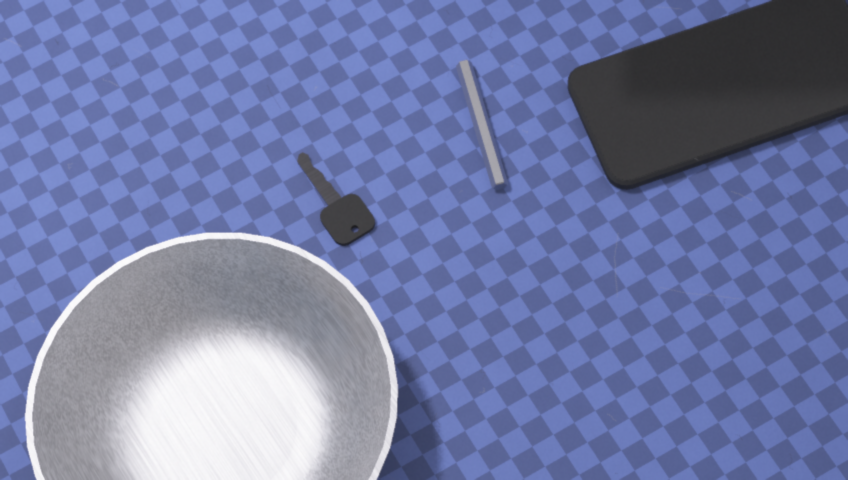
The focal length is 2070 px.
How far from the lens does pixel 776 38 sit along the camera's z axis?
1.058 meters

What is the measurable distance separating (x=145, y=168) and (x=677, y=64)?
27.7 cm

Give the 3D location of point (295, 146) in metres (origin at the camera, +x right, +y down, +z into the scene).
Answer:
(-0.066, -0.048, 1.057)

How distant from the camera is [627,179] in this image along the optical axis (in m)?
1.028

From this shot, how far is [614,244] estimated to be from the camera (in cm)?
102.3

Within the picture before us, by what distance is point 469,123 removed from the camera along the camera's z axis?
1.057 m

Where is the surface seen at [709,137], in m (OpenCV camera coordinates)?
(0.143, -0.051, 1.036)

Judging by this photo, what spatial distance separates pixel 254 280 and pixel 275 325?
0.024 metres

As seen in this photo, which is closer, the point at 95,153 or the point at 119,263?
the point at 119,263

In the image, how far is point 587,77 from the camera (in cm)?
105.5

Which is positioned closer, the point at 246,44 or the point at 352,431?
the point at 352,431

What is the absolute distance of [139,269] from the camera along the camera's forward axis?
3.265 feet

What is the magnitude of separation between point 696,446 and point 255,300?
223 millimetres

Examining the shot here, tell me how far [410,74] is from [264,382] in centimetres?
18.5

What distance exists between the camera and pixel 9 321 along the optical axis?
1.025 meters

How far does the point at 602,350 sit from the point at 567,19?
18.7cm

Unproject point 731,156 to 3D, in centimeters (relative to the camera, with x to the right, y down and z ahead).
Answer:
(15.4, -4.2, 104.0)

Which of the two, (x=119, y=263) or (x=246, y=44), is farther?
(x=246, y=44)

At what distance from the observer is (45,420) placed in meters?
0.968

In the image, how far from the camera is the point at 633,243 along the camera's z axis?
1.022 m

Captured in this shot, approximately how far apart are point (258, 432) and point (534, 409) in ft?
0.434
